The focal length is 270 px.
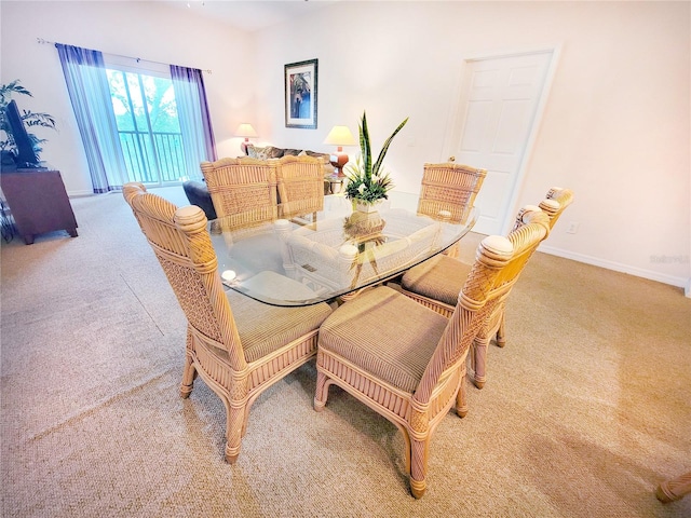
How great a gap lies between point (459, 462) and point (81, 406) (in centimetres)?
167

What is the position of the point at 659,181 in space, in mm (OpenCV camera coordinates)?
(2883, -710, 2523)

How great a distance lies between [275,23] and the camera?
4.93 metres

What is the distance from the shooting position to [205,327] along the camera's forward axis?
3.07 feet

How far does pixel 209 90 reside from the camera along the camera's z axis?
532 cm

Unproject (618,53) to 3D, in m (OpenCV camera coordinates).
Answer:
(2.43, -1.83, 2.45)

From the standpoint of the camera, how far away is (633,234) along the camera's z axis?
2.72 meters

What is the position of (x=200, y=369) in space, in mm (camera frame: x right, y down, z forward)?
(-615, 469, 1163)

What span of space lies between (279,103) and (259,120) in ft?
2.55

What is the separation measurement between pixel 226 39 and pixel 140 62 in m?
1.61

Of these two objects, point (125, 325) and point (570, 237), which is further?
point (570, 237)

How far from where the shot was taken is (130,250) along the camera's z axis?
2740mm

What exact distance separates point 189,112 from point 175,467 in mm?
5922

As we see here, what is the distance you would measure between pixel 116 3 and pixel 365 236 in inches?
218

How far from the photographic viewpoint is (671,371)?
1.62m

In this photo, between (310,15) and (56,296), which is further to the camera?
(310,15)

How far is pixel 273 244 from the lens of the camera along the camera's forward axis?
1649mm

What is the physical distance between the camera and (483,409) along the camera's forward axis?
1.33 metres

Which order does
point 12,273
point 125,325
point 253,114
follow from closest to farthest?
point 125,325 < point 12,273 < point 253,114

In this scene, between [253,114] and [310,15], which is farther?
[253,114]

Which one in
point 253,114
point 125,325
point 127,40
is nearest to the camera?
point 125,325

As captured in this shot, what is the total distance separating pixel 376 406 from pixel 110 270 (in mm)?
2573

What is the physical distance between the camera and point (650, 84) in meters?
2.39
